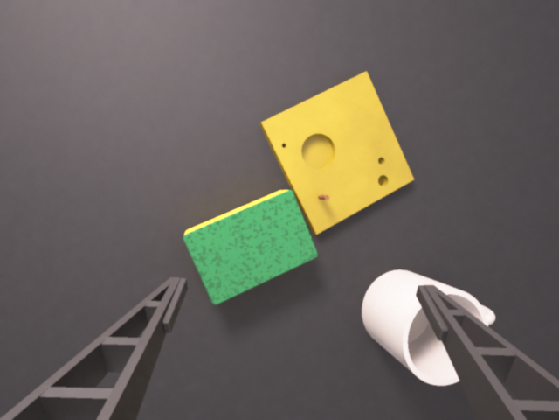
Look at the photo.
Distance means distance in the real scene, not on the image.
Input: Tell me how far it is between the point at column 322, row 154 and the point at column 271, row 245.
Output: Roughly 11.3 centimeters
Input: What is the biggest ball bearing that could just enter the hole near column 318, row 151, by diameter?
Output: Roughly 3.6 centimeters
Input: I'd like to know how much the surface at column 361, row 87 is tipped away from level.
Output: Roughly 0 degrees
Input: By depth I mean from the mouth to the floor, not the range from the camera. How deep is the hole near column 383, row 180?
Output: Roughly 0.9 centimeters
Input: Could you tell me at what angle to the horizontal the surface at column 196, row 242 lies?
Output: Roughly 0 degrees
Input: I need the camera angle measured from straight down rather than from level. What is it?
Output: Roughly 13 degrees
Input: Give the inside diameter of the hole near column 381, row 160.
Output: Roughly 0.8 centimeters
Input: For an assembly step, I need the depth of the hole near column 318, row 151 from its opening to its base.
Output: Roughly 0.9 centimeters
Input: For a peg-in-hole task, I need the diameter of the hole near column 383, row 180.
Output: Roughly 1.2 centimeters
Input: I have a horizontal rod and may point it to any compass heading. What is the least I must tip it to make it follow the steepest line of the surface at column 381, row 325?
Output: Roughly 89 degrees
